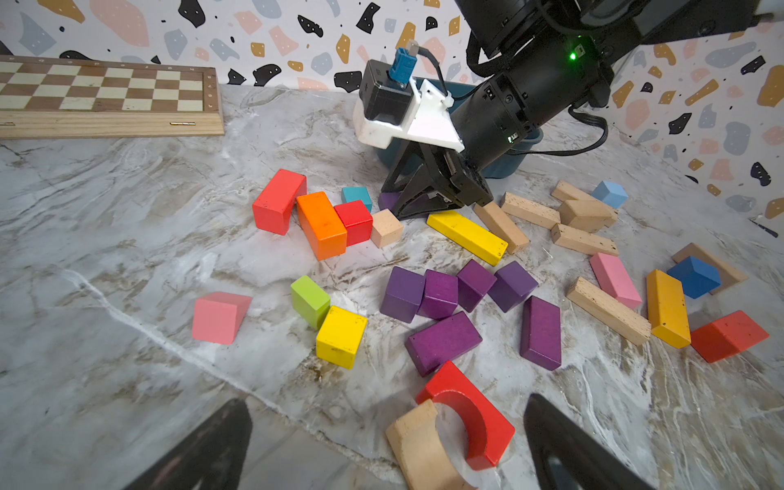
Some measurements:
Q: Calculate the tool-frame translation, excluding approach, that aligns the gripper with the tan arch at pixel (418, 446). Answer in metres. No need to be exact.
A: Right by 0.02m, then down by 0.09m.
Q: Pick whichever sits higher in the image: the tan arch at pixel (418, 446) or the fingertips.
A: The fingertips.
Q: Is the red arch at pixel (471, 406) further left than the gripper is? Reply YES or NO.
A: NO.
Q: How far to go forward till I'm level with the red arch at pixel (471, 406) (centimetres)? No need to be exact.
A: 6cm.
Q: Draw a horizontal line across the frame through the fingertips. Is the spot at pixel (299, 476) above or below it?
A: Below.
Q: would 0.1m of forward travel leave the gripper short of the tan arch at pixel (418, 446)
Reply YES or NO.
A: NO.
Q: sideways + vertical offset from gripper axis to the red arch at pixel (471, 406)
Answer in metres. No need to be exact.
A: Right by 0.06m, then down by 0.08m.
